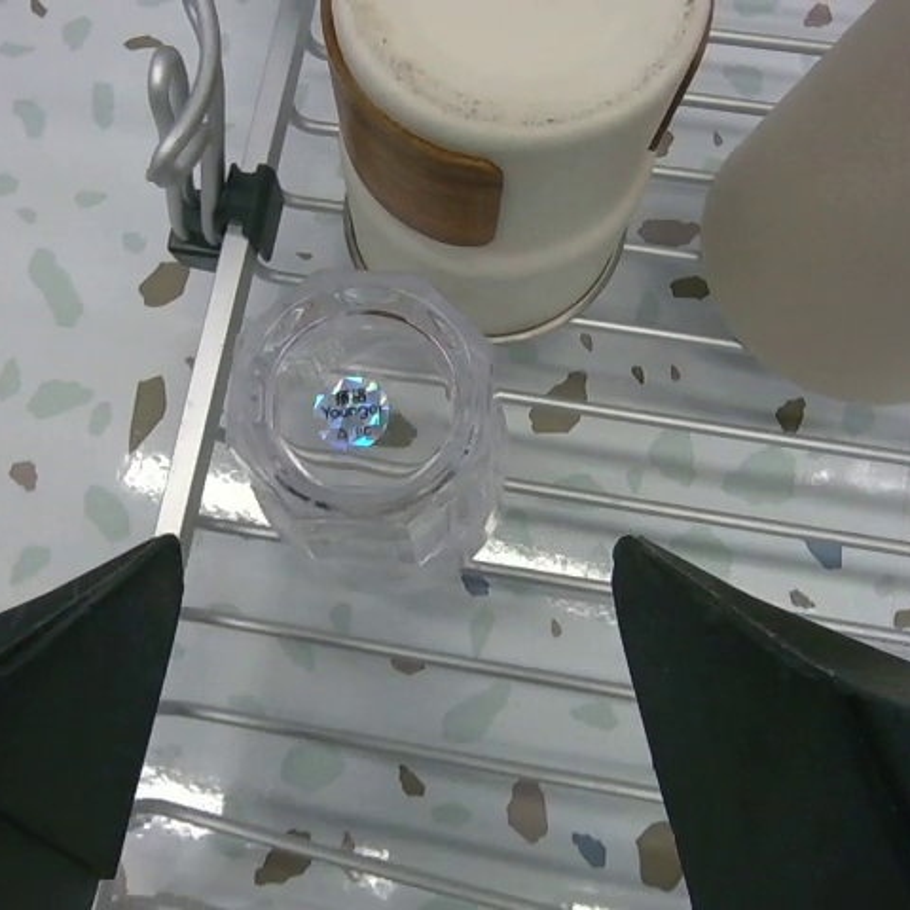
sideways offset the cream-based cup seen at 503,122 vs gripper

right by 0.7 inches

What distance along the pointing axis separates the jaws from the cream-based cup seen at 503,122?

1.5 inches

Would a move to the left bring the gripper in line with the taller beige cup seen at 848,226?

no

